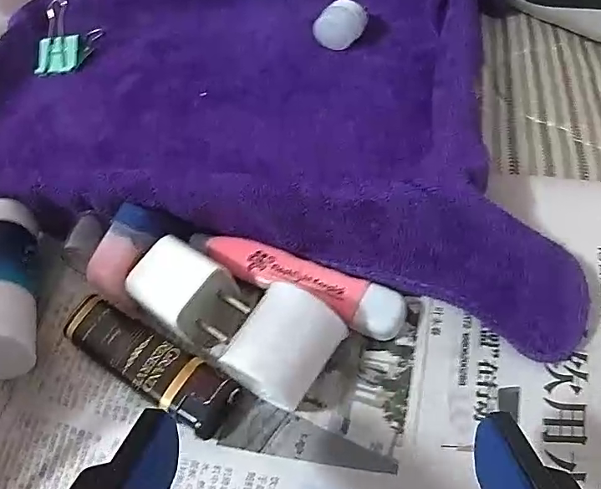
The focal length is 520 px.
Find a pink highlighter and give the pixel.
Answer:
[292,277]

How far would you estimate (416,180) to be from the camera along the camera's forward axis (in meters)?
0.159

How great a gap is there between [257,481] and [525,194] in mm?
147

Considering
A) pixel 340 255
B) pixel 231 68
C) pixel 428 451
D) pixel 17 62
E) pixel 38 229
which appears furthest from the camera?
pixel 17 62

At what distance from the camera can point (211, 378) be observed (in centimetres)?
16.4

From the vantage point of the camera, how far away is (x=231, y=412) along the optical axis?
16.6cm

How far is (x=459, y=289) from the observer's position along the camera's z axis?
0.537ft

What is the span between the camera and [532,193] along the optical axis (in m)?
0.191

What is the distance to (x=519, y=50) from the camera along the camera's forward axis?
256 millimetres

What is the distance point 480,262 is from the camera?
15.3 centimetres

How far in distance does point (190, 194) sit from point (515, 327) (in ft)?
0.392

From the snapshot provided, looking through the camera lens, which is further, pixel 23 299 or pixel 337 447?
pixel 23 299

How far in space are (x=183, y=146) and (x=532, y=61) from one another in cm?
19.0

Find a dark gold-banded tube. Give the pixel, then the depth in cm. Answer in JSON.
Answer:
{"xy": [141, 361], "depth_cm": 17.2}

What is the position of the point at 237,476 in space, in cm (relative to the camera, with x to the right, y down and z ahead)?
(-2.1, 7.4, 15.1)

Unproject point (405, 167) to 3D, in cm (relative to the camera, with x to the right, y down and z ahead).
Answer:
(4.3, -3.2, 20.7)

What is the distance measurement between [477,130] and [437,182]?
0.039 m

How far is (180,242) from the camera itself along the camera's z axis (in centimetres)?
18.3

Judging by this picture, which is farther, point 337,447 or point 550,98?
point 550,98
